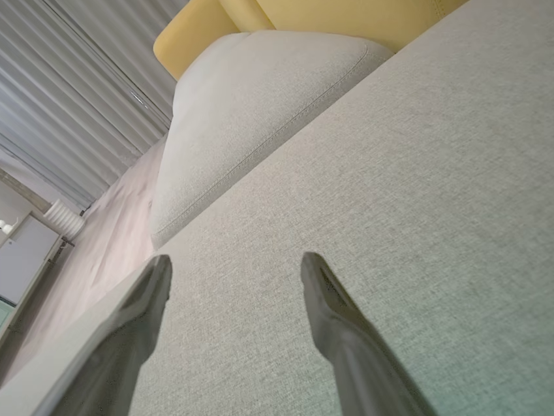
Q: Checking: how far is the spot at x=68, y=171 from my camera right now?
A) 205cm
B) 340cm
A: B
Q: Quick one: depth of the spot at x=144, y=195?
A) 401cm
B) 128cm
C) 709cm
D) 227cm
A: D
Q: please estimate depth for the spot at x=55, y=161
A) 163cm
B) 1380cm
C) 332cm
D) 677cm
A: C
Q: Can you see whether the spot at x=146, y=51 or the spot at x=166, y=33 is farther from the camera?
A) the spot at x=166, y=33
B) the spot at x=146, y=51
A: B
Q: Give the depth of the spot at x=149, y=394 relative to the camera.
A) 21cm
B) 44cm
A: A
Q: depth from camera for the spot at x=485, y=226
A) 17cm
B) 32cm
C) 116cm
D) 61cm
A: A
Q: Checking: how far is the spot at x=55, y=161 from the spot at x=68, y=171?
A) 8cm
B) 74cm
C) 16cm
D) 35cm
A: C
